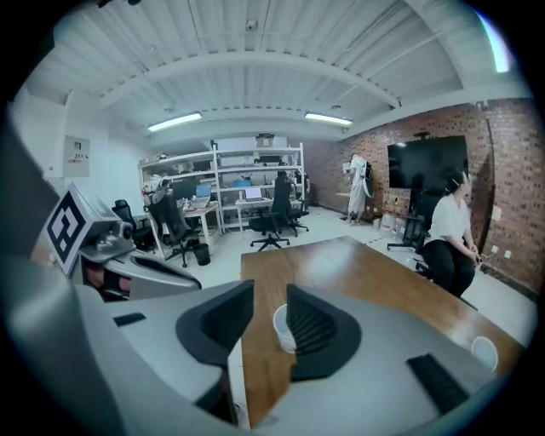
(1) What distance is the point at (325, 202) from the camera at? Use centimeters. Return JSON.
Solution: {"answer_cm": 468.2}
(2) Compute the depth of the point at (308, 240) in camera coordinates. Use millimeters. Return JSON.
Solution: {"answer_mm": 2256}
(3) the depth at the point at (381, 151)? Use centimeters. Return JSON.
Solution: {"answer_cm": 225.7}
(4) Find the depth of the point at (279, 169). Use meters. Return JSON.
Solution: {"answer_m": 2.833}
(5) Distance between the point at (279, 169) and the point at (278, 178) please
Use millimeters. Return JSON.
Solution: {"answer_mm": 966}
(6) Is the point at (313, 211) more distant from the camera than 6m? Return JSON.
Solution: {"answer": false}
